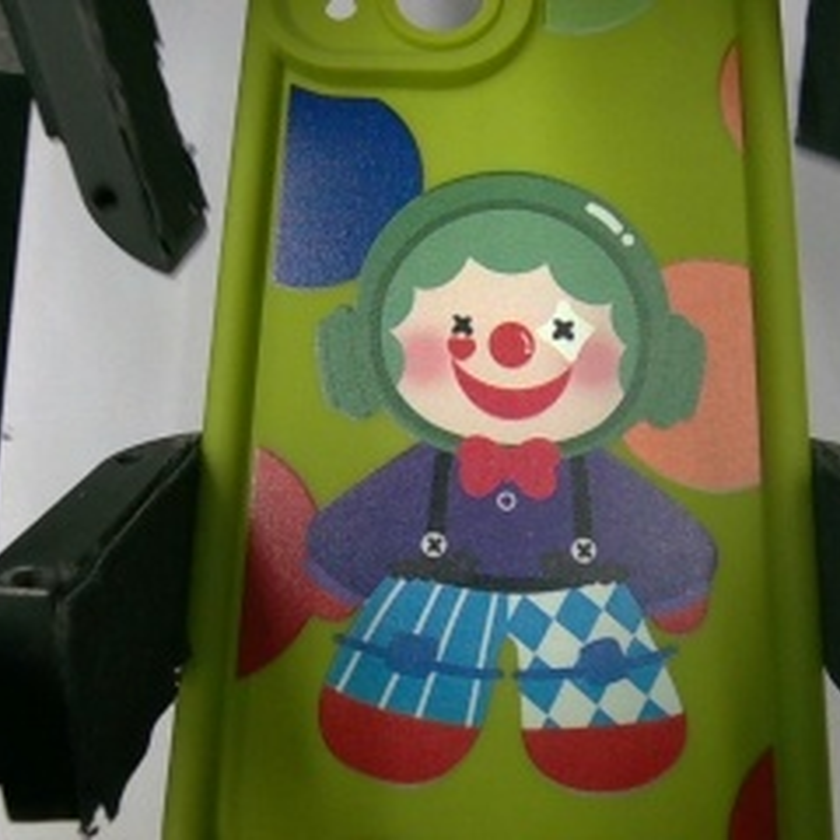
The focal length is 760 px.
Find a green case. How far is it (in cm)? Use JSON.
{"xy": [505, 610], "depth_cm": 8.1}
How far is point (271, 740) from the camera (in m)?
0.080
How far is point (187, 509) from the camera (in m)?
0.080
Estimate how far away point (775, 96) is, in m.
0.088
